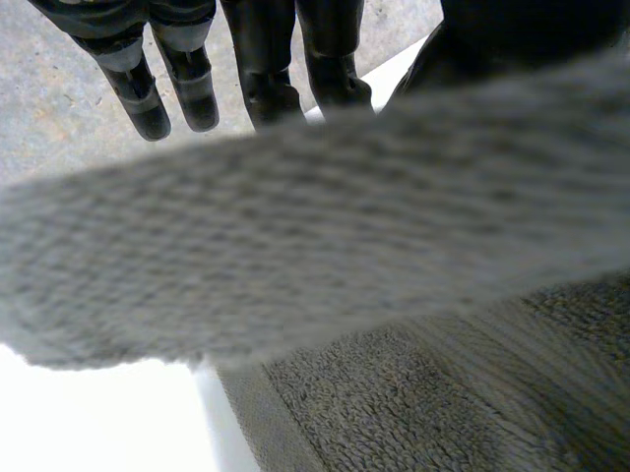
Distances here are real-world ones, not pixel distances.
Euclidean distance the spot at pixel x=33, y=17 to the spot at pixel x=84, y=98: 92 mm
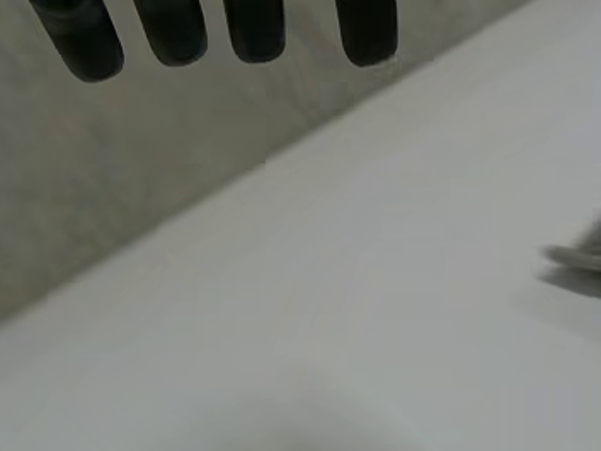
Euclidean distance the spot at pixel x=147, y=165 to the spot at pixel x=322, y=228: 247 mm
